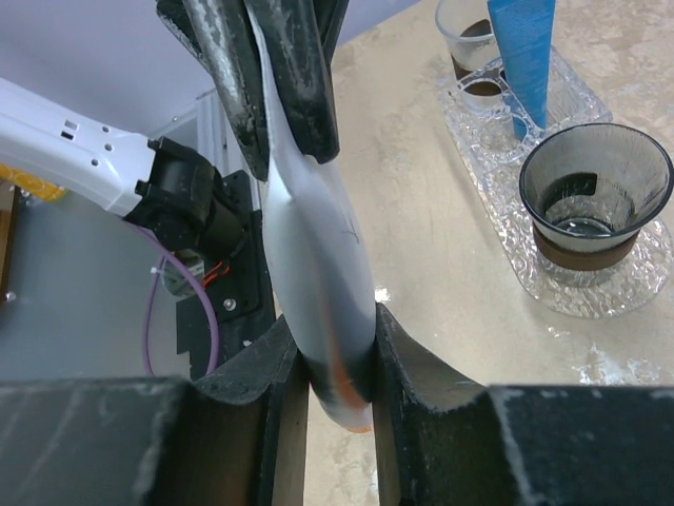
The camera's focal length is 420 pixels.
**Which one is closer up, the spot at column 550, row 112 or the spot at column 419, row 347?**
the spot at column 419, row 347

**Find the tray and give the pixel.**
column 548, row 300

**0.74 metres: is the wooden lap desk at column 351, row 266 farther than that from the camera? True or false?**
no wooden lap desk in this image

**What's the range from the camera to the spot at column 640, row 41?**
0.396 metres

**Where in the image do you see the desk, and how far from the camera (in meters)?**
column 442, row 316, 0.371 metres

